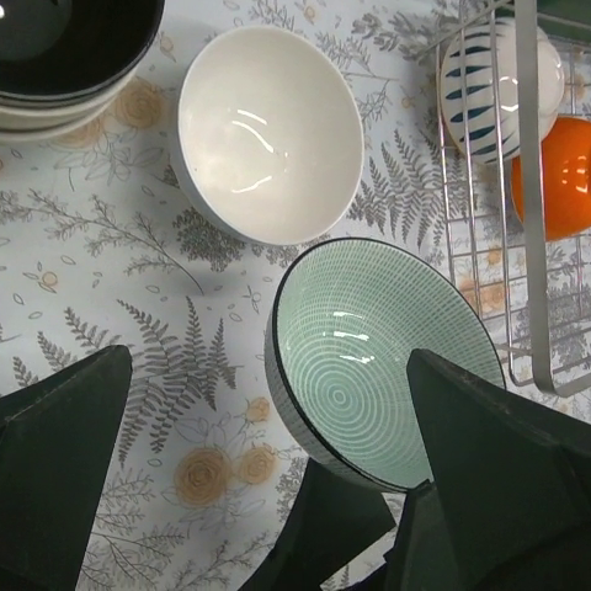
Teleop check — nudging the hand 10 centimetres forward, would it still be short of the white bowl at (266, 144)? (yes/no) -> Yes.
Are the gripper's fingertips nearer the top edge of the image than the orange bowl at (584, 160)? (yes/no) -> No.
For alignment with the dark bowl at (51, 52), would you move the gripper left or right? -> left
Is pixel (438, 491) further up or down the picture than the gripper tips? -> Down.
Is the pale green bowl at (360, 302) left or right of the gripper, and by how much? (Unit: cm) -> 4.4 to the right
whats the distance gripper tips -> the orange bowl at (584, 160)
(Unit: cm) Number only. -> 38.4
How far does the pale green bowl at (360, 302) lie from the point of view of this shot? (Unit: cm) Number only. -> 23.6
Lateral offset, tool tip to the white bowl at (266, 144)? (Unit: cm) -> 0.4 to the left
